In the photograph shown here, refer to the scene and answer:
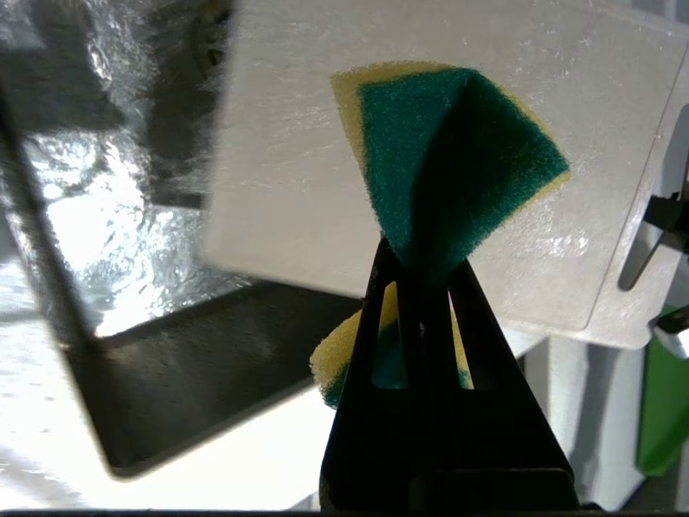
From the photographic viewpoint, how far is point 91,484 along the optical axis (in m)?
0.295

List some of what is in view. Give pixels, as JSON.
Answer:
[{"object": "sponge", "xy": [448, 150]}, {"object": "wet board", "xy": [296, 166]}]

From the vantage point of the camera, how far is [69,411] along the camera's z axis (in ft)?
0.955

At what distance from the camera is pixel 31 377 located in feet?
0.904

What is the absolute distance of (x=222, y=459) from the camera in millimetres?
334

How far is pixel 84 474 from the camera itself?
0.294m
